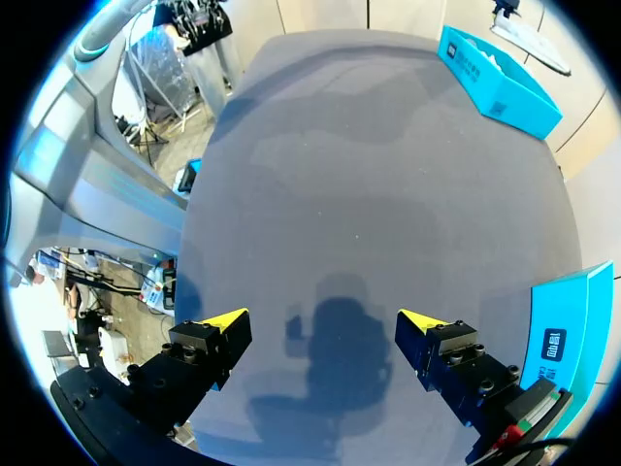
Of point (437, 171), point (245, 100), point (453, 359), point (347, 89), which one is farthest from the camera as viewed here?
point (245, 100)

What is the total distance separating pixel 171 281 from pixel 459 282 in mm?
1061

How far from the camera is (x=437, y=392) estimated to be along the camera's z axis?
0.668ft

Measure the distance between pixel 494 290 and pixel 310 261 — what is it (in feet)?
0.965

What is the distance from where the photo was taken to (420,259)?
0.852ft

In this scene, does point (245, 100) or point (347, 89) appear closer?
point (347, 89)

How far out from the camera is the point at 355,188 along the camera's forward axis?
0.296 metres

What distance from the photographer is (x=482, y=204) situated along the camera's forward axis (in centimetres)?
26.8

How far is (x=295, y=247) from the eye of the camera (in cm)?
28.3

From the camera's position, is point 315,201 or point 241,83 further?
point 241,83

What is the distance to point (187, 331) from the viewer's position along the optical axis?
64 mm

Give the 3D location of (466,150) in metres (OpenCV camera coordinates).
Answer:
(0.273, -0.169, 0.296)

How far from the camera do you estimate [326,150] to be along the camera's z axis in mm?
320

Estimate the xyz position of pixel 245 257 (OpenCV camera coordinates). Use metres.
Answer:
(-0.117, 0.028, 0.286)

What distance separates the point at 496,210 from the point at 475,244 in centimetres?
8.9

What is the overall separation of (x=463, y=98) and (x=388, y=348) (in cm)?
58.2

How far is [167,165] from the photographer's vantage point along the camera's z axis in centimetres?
141.7

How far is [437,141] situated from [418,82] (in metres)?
0.221

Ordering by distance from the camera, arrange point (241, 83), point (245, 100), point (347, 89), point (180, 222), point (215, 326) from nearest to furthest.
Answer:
point (215, 326)
point (347, 89)
point (245, 100)
point (241, 83)
point (180, 222)

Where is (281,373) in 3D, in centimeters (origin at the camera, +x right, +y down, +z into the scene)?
(-5.9, 18.9, 23.8)

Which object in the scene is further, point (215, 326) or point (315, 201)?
point (315, 201)

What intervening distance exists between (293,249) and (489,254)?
1.011 feet

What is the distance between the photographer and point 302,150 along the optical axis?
0.325 metres
